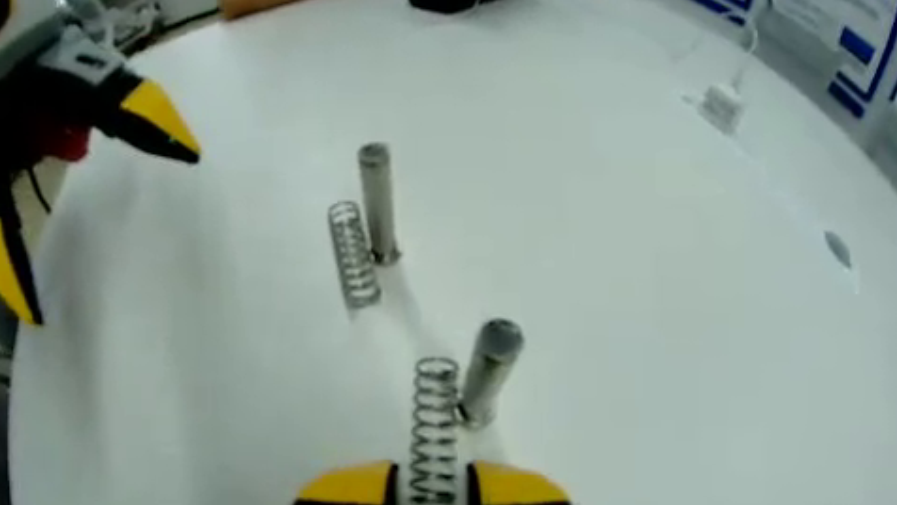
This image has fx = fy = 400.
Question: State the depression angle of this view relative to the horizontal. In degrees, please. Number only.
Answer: 50

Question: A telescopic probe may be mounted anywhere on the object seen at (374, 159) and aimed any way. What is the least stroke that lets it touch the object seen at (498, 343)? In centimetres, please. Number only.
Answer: 7.2

